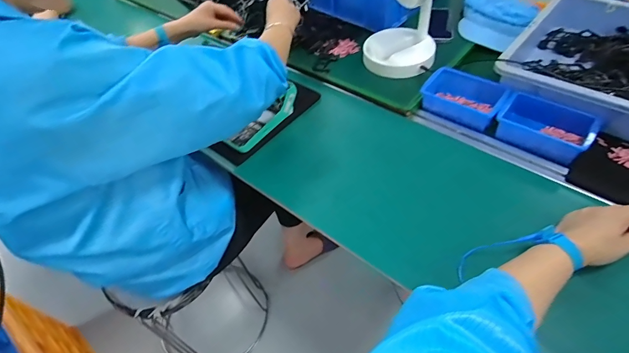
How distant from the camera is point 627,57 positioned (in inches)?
24.83

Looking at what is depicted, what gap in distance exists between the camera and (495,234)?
0.567 meters

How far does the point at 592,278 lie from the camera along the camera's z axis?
453 mm

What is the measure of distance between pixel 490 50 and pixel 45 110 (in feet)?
2.685

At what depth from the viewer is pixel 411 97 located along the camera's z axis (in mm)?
742

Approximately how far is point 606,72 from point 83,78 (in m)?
0.838

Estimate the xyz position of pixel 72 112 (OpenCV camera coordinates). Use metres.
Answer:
(-0.297, -0.079, 0.445)

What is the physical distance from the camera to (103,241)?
60.3cm

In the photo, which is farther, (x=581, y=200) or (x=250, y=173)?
(x=250, y=173)

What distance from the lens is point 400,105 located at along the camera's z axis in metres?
0.729

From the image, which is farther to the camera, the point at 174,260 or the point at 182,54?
the point at 174,260

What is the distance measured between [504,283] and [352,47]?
0.659 m

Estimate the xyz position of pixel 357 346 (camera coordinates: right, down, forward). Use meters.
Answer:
(0.112, 0.445, 0.940)

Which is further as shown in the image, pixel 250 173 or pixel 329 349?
pixel 329 349

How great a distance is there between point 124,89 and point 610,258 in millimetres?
664

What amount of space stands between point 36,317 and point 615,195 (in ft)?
4.738

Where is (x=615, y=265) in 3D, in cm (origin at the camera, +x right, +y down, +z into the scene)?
(38.4, 11.4, 45.0)

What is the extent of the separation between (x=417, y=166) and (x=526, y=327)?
345 mm

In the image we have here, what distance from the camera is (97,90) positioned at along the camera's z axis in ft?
1.494

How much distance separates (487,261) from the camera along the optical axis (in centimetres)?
49.1

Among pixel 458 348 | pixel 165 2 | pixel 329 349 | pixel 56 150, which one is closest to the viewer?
pixel 458 348

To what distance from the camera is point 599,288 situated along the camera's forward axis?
44.7cm

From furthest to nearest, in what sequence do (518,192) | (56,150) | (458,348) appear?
(518,192) > (56,150) > (458,348)
